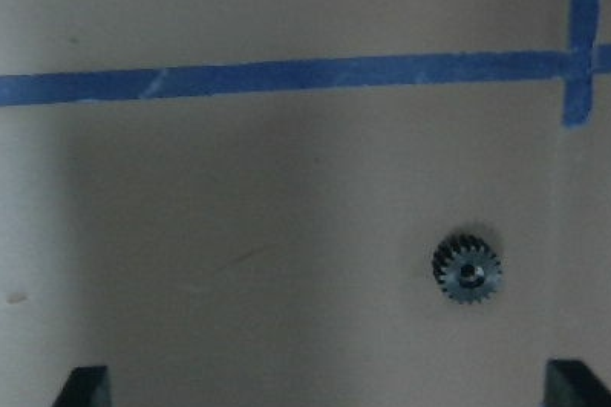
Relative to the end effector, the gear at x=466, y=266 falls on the right.
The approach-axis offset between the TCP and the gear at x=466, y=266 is 0.086m.
